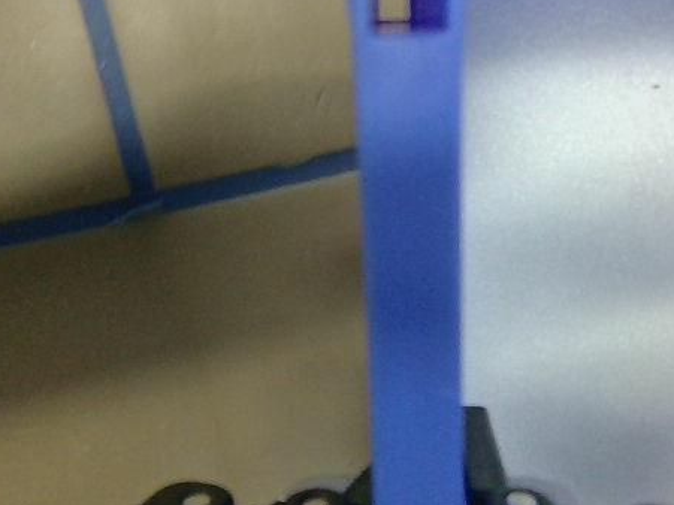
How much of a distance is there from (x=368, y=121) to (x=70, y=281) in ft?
0.808

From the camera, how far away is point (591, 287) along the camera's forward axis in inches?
7.88

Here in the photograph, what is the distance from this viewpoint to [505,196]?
7.66 inches

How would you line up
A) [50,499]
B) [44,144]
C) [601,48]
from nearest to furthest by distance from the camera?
1. [601,48]
2. [44,144]
3. [50,499]

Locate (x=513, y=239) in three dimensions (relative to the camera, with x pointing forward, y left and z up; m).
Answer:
(0.197, -0.051, 0.004)

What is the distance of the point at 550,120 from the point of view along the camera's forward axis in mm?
189

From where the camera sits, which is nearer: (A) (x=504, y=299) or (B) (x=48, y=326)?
(A) (x=504, y=299)

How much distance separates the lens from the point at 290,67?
0.275 metres

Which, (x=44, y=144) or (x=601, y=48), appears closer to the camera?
(x=601, y=48)

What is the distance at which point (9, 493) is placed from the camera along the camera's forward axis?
1.046ft

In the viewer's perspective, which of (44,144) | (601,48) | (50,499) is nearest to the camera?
(601,48)

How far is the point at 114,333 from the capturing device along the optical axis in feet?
0.989

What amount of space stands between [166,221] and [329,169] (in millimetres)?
71

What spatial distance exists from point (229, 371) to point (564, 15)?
202 millimetres

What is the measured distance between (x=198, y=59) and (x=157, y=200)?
0.060 metres

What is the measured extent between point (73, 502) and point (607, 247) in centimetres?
25.7

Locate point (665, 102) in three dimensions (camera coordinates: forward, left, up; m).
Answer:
(0.188, -0.092, 0.042)

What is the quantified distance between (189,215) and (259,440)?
105 mm

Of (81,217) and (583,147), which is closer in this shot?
(583,147)

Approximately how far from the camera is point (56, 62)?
0.274 metres

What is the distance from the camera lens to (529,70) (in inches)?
7.27

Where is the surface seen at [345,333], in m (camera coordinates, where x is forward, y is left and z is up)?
(0.303, -0.004, -0.035)

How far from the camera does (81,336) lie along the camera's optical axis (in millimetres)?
301
